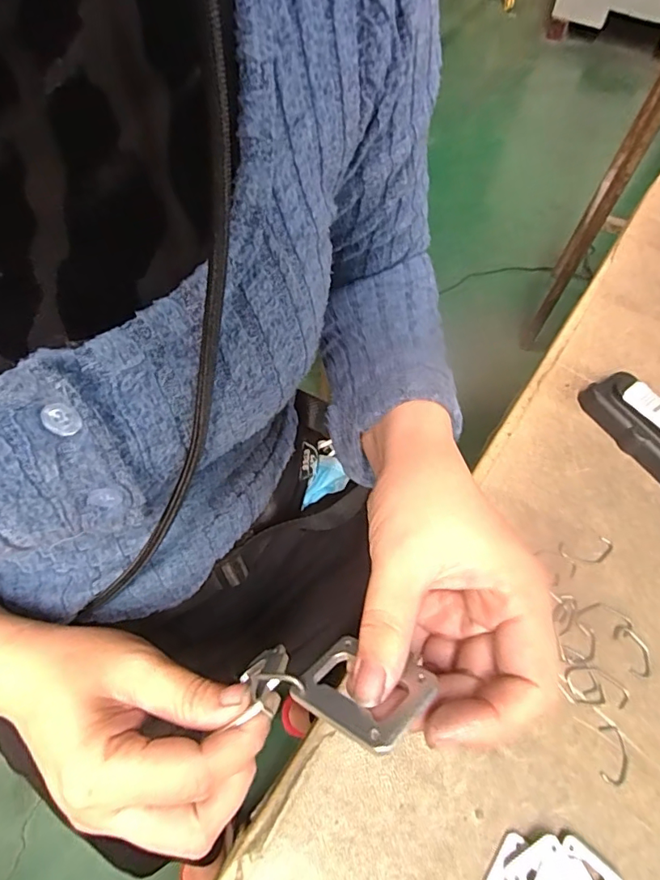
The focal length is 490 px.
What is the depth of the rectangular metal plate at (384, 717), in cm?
17.6
